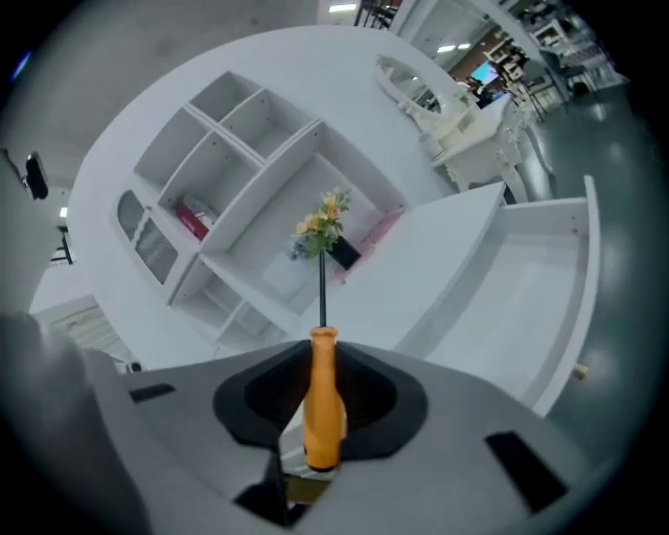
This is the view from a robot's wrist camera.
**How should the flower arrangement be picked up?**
Grip it gently by its dark pot rather than by the flowers, so the petals and stems aren't damaged.

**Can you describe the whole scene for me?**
A white desk with shelves and cubbyholes stands in a large indoor space, with a small arrangement of yellow flowers on it and a drawer pulled out. A tool with an orange handle is in the foreground, near the gripper. In the background there is an ornate white dressing table with a mirror, along with some chairs and a lit screen.

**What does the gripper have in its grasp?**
It appears to be holding a screwdriver with an orange handle and a dark shaft.

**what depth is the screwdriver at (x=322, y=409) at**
Maybe 9.4 cm.

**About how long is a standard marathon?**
A standard marathon is about 42.2 kilometres, or 26.2 miles.

